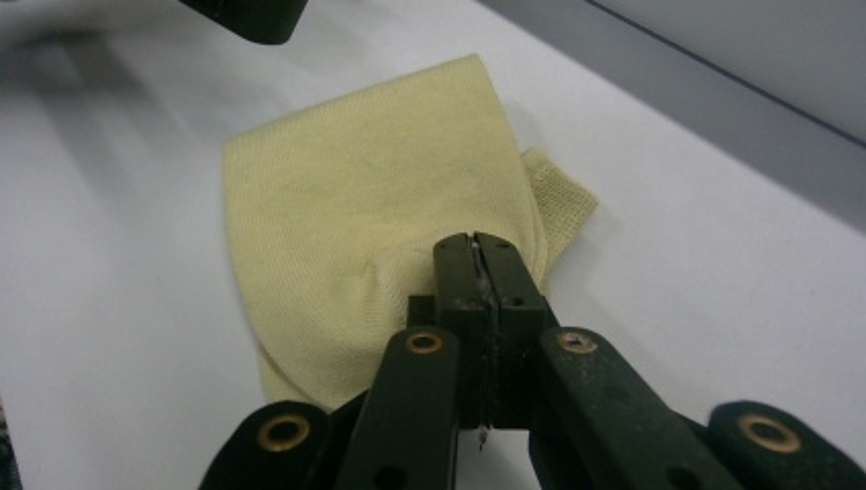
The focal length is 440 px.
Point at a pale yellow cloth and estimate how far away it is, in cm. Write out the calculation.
Position in the image: (387, 170)
Endpoints: (243, 298), (511, 134)
Size in pixels = √((511 - 243)² + (298 - 134)²) = 314 px
Physical size ≈ 8.4 cm
Distance from the camera = focal length × physical size / size in pixels = 440 × 8.4 / 314 = 11.8 cm
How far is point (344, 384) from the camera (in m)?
0.095
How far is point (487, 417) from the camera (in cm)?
7.4
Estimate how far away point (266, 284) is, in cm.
11.0
